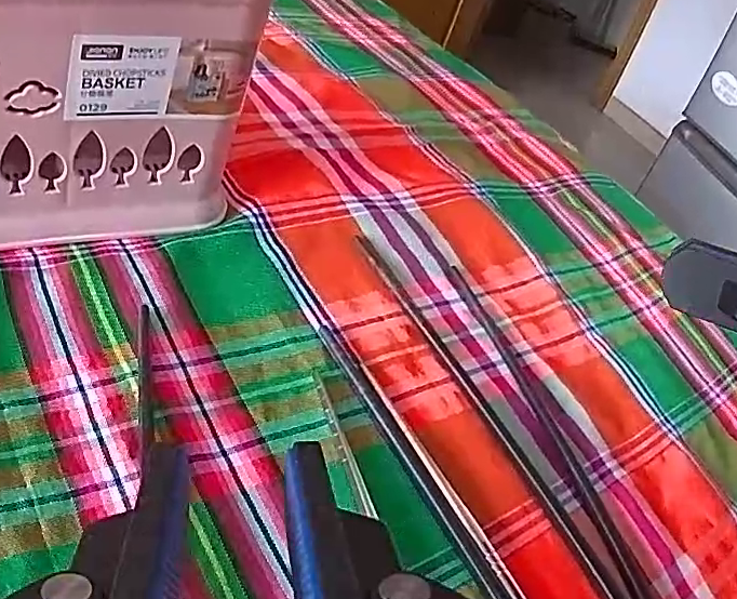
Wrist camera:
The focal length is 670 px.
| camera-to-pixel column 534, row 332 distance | 0.3m |
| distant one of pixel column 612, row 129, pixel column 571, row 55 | pixel column 571, row 55 |
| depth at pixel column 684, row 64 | 2.6m |
